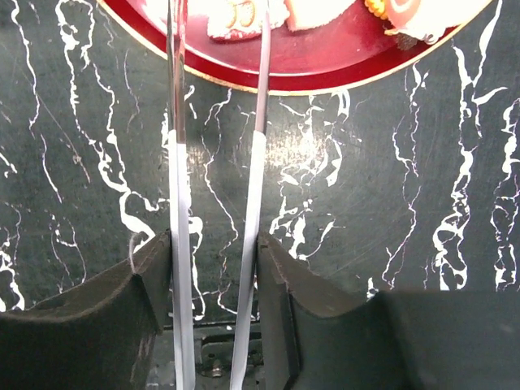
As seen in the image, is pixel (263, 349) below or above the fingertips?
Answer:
below
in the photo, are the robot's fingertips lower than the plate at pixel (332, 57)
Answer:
yes
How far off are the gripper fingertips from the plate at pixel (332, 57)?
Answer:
0.164 meters
